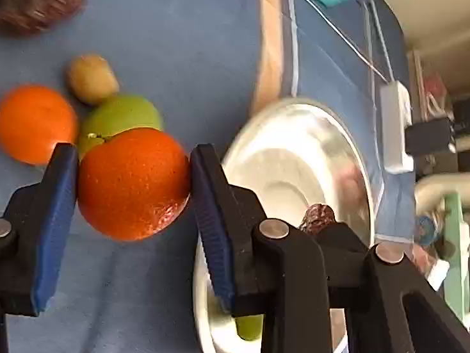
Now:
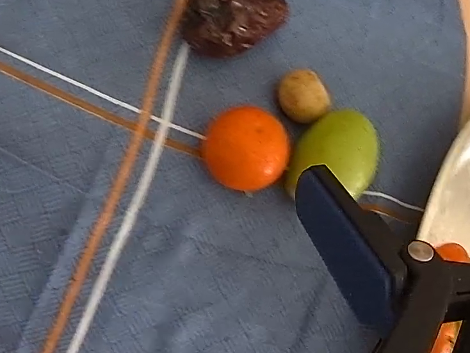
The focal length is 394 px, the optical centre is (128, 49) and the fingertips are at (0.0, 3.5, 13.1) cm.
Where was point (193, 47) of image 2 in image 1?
out of view
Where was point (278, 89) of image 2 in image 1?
[68, 71]
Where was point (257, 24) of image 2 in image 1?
[53, 9]
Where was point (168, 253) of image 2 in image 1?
out of view
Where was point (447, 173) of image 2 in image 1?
[234, 159]
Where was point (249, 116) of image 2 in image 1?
[38, 94]
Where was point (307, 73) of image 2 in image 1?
[96, 59]
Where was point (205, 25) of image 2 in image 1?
[4, 6]
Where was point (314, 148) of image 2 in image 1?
[98, 129]
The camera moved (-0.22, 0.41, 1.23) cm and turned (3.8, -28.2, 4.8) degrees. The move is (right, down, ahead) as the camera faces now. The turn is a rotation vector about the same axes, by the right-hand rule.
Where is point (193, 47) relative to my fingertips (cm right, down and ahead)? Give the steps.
In image 1: out of view, so can't triangulate
Depth by eye: about 17.9 cm
Right of the camera = (x - centre x) * depth / focal length = (193 - 128) * 17.9 / 394 = 3.0 cm
Down from the camera = (y - centre y) * depth / focal length = (47 - 49) * 17.9 / 394 = -0.1 cm
Offset = (right, down, depth) - fingertips = (3.0, -0.1, 17.9) - (0.0, 3.5, 13.1) = (3.0, -3.6, 4.8) cm
Between the fingers? no
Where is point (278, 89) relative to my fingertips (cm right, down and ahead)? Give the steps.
In image 1: (68, 71)
Lens distortion: small
Without the rotation = (68, 71) rotated by (-3.8, 28.2, -4.8) degrees = (271, 96)
Disparity in x = 271 - 278 = -7 px, too small to triangulate
Depth by eye: about 17.8 cm
Right of the camera: about 7.2 cm
Down from the camera: about 1.9 cm
Offset = (right, down, depth) - fingertips = (7.2, 1.9, 17.8) - (0.0, 3.5, 13.1) = (7.2, -1.6, 4.7) cm
Between the fingers? no
